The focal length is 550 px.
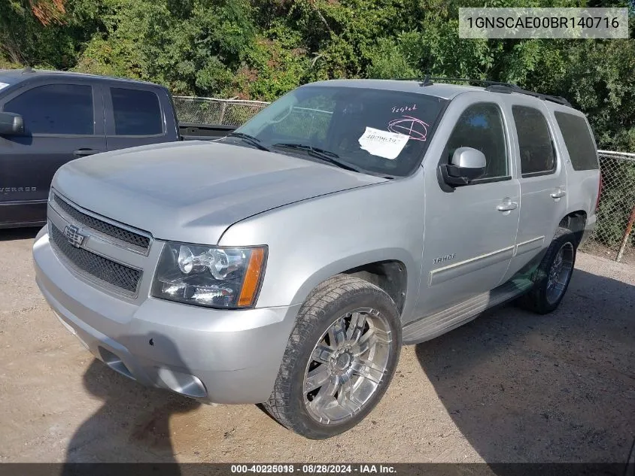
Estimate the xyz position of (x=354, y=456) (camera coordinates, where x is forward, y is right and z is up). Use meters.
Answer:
(3.03, 0.21, -1.21)

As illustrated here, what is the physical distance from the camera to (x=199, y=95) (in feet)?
55.5

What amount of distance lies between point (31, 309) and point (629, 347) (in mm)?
5049

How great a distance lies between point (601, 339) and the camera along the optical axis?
4.95m

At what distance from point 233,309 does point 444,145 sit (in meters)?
1.83

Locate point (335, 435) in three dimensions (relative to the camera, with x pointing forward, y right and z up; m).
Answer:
(3.10, 0.10, -1.12)

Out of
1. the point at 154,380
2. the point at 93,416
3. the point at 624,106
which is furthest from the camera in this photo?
the point at 624,106

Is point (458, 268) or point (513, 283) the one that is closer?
point (458, 268)

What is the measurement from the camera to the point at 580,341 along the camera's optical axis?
4.87 metres

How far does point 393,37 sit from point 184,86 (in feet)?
20.9

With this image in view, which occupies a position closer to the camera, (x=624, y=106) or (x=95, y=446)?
(x=95, y=446)

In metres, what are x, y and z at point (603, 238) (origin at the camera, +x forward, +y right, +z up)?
(8.35, 4.37, 0.00)

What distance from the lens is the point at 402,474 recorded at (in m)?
2.94

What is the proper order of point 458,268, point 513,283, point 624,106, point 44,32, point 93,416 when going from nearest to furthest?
point 93,416
point 458,268
point 513,283
point 624,106
point 44,32

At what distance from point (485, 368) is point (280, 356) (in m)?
2.16

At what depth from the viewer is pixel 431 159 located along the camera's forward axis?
341 centimetres

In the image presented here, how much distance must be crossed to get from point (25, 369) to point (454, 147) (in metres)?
3.14

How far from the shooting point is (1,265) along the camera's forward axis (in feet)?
16.9

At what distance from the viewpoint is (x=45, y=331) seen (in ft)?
13.1

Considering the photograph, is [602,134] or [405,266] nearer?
[405,266]

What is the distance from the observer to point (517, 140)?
13.7 ft

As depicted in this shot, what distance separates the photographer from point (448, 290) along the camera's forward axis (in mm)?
3727

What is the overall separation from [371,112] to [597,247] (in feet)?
19.8
